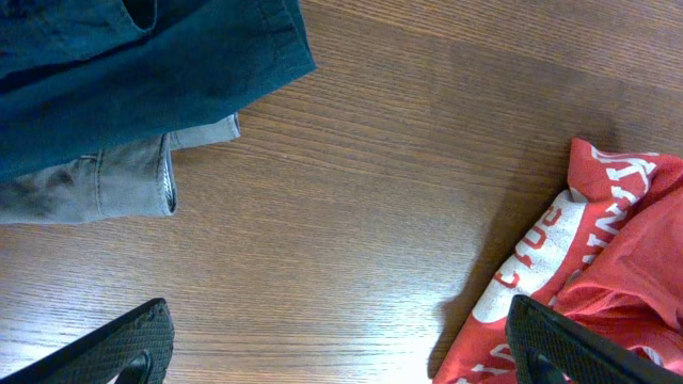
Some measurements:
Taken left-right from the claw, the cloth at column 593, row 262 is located 18.5 cm to the right.
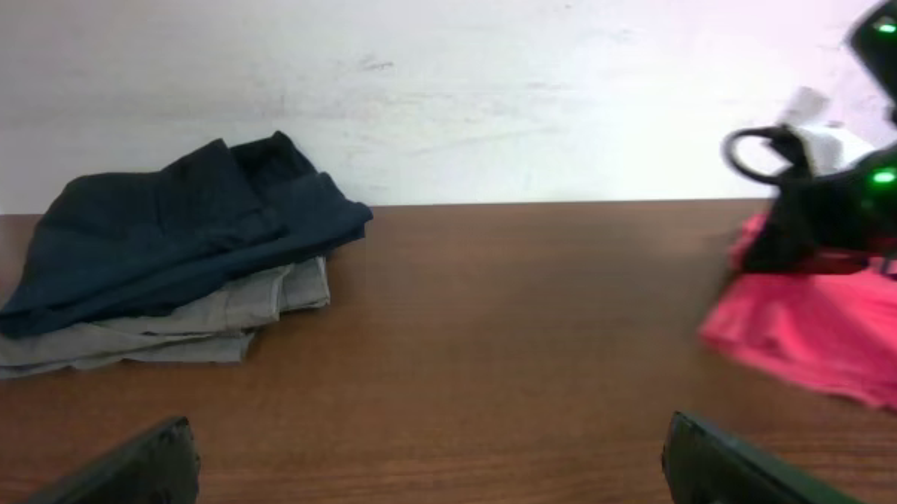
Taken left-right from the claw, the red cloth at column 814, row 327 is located 31.2 cm to the right.
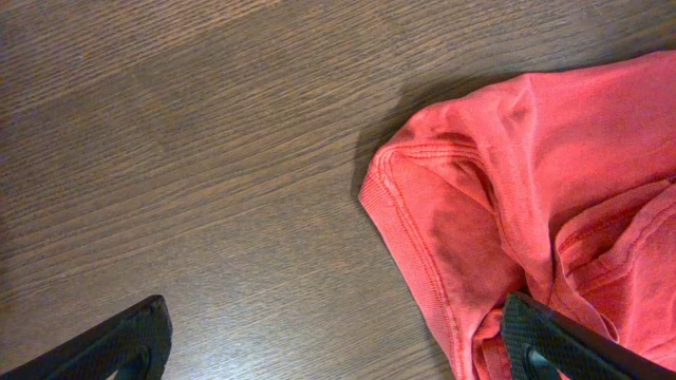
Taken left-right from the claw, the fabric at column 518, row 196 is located 10.0 cm to the right.
